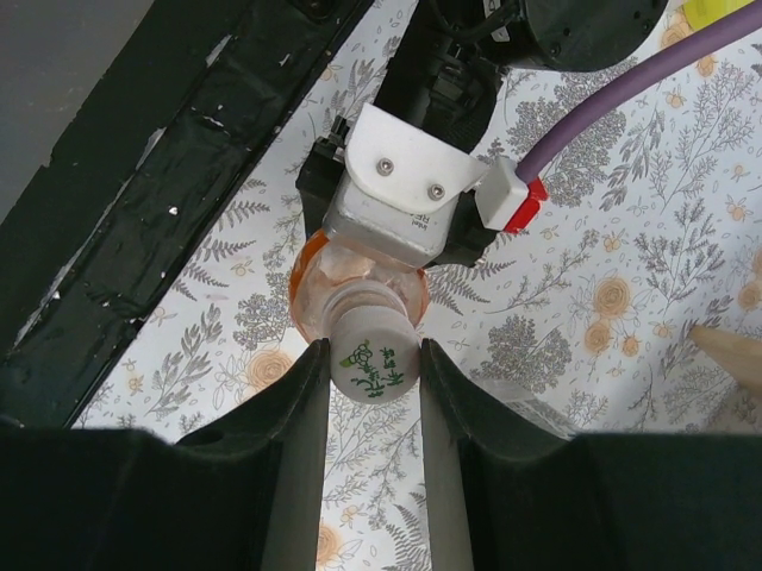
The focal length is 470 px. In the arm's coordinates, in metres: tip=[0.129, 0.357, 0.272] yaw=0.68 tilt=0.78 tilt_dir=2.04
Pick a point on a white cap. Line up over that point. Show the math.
White cap: pixel (374, 339)
Going straight down, the gripper lands at: (377, 350)
Offset right in the image ~ -0.004 m
Offset up in the image ~ 0.007 m
Image right, in the arm's axes = (cos(yaw), sin(yaw)) = (cos(0.68), sin(0.68)) = (0.778, 0.629)
Image up, in the arm's axes = (-sin(yaw), cos(yaw)) = (-0.629, 0.778)
Move = offset right * image right + offset up * image up = -0.004 * (0.778, 0.629) + 0.007 * (-0.629, 0.778) = (-0.008, 0.003) m
New position = tip + move = (0.129, 0.357) + (-0.008, 0.003) = (0.121, 0.360) m
Length of the move = sqrt((-0.008)**2 + 0.003**2) = 0.009 m
Lined up to begin with (within 0.02 m)? 0.009 < 0.02, so yes
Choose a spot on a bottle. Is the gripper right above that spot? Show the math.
Bottle: pixel (353, 300)
Going straight down, the gripper lands at: (377, 350)
Offset right in the image ~ -0.007 m
Offset up in the image ~ 0.016 m
Image right, in the arm's axes = (cos(yaw), sin(yaw)) = (cos(0.68), sin(0.68)) = (0.778, 0.629)
Image up, in the arm's axes = (-sin(yaw), cos(yaw)) = (-0.629, 0.778)
Move = offset right * image right + offset up * image up = -0.007 * (0.778, 0.629) + 0.016 * (-0.629, 0.778) = (-0.016, 0.008) m
New position = tip + move = (0.129, 0.357) + (-0.016, 0.008) = (0.113, 0.365) m
Length of the move = sqrt((-0.016)**2 + 0.008**2) = 0.018 m
Lined up (within 0.02 m)? 0.018 < 0.02, so yes
